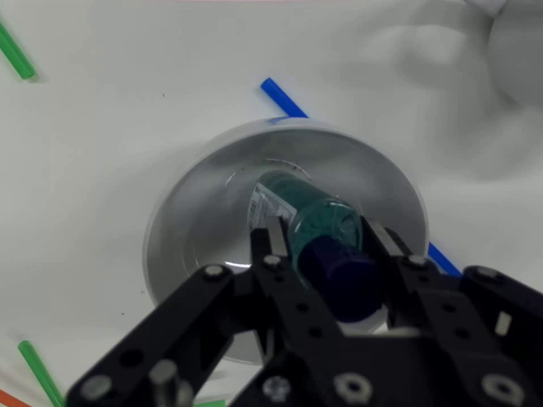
### Does the bottle located at x=292, y=193 lie farther from the camera than the blue straw located at x=281, y=98?
No.

### please estimate depth for the white bowl located at x=187, y=220
0.251 m.

### distance from camera to pixel x=284, y=224?
0.173 m.

### I want to know how far pixel x=432, y=294 is from the camera.
0.106 m.

### Could you estimate how far pixel x=464, y=226 is from the camera?
0.320 m.

### How far does the camera sit from pixel x=345, y=24?
0.236 m.

### How long would a straight line from the white bowl located at x=187, y=220 to the blue straw located at x=281, y=98 be?
0.099 m.

### How much distance separates the camera from pixel x=0, y=20?
0.205 m.

